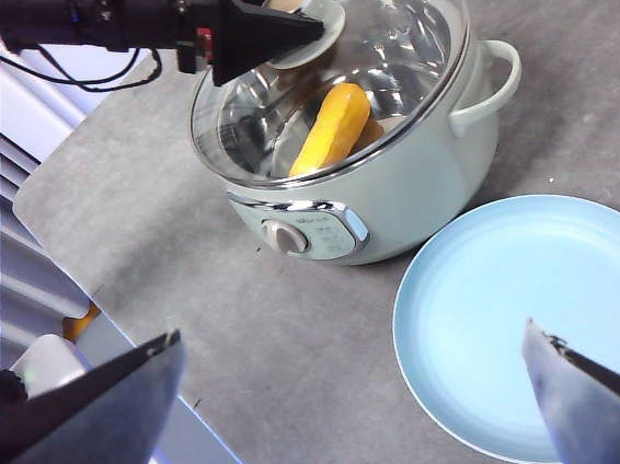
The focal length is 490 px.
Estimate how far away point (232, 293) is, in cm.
49.3
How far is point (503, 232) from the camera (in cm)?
40.6
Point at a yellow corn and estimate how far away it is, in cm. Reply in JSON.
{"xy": [344, 112], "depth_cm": 43.5}
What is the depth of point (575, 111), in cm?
45.3
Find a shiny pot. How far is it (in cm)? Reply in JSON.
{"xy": [408, 46], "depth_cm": 43.7}
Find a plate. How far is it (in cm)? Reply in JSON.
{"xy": [565, 263], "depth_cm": 37.9}
